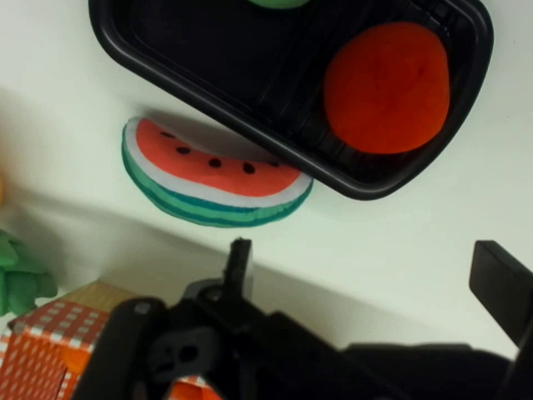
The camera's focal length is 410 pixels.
Edge to edge, how wide is the watermelon slice? Answer: 46 mm.
Roughly how long would you say the watermelon slice is? Answer: 118 mm.
Report the depth value at the watermelon slice. Answer: 258 mm.
